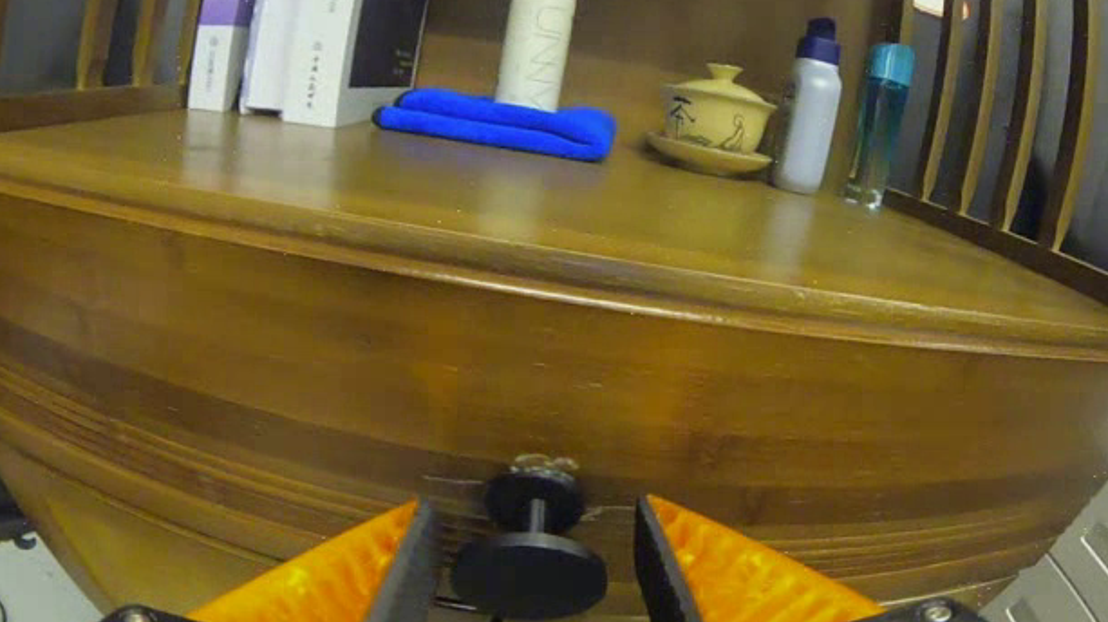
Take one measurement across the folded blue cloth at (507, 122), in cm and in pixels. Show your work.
Physical size ≈ 13.3 cm
Edge pixels: (391, 104), (614, 139)
Size in the image = √((614 - 391)² + (139 - 104)²) = 226 px
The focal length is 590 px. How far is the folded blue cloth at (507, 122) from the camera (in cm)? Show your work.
Depth = focal length × physical size / size in the image = 590 × 13.3 / 226 = 34.7 cm
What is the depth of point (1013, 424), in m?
0.14
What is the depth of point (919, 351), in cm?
13.5
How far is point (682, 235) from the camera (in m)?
0.18
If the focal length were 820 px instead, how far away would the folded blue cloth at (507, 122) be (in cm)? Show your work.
Depth = focal length × physical size / size in the image = 820 × 13.3 / 226 = 48.3 cm
